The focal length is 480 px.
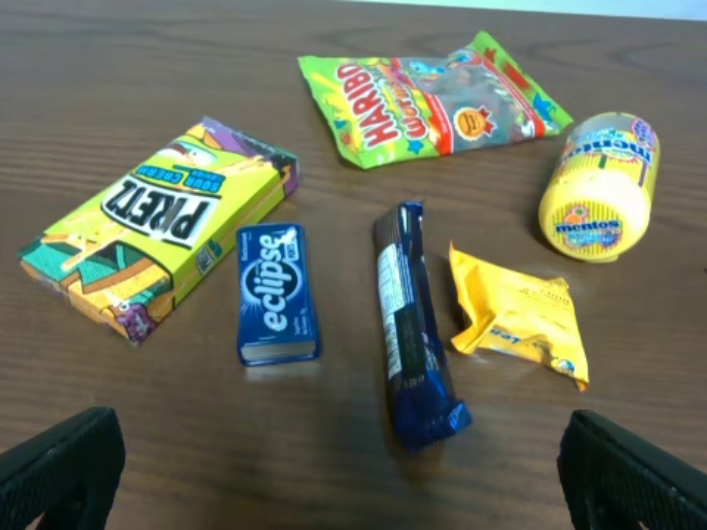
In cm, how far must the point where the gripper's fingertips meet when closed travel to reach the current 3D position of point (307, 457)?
12.8

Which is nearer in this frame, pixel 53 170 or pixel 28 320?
pixel 28 320

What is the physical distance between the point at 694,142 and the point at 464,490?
0.352 metres

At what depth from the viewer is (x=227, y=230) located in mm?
271

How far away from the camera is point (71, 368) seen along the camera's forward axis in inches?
9.12

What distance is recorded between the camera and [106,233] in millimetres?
252

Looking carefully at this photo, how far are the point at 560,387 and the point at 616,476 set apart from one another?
0.177 meters

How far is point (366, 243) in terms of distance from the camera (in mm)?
297

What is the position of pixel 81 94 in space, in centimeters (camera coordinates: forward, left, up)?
(39.0, 22.8, 14.2)

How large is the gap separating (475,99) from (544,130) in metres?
0.058

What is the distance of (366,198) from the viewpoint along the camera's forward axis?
1.065 feet

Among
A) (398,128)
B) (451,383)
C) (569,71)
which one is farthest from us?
(569,71)

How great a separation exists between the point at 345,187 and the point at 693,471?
27.9 cm

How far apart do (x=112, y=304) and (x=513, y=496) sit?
0.665 ft

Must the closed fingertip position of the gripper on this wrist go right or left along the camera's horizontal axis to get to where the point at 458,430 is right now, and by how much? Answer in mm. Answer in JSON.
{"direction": "right", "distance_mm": 49}

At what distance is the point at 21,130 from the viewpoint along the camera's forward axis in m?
0.354

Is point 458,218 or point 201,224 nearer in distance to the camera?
point 201,224

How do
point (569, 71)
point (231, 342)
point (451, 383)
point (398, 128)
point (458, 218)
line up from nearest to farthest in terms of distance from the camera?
point (451, 383) → point (231, 342) → point (458, 218) → point (398, 128) → point (569, 71)

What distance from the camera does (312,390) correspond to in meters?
0.232

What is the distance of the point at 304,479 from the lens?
0.674 feet

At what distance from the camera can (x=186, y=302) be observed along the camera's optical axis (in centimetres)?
26.1

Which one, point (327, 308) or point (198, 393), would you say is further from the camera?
point (327, 308)

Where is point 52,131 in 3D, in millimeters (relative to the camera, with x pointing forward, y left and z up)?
(355, 230, 102)

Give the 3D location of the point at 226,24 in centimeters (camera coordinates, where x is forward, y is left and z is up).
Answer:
(48.7, 13.2, 24.9)

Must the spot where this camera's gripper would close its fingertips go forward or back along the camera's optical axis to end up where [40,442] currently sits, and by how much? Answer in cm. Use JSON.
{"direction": "back", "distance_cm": 2.2}

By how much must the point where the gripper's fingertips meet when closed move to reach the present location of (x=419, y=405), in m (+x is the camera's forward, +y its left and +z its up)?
(0.113, -0.032, -0.027)
